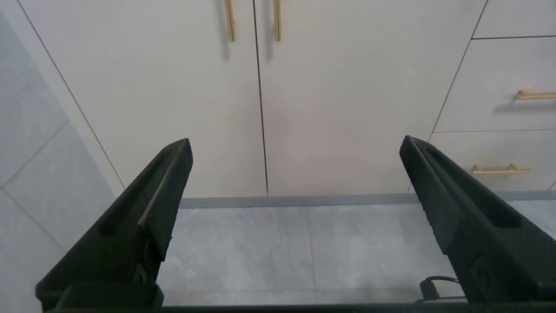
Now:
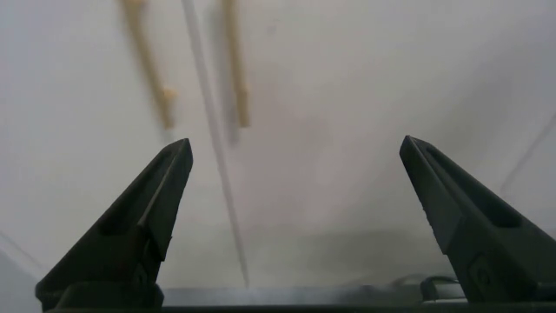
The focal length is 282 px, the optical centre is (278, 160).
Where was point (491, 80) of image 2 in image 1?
[441, 13]
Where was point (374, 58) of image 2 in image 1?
out of view
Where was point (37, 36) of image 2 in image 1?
out of view
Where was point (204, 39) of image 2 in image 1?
out of view
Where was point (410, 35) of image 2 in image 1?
out of view
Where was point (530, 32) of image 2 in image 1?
out of view
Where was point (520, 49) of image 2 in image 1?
out of view
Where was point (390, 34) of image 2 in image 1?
out of view
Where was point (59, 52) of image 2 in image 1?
out of view
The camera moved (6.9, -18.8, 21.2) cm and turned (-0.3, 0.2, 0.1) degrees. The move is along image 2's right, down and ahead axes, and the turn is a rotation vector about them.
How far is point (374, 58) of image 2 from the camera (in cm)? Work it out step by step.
Same point in image 1: out of view, so can't triangulate
Depth by eye ≈ 27.3 cm
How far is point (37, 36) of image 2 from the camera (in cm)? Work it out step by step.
Same point in image 1: out of view, so can't triangulate
Depth by eye ≈ 24.6 cm
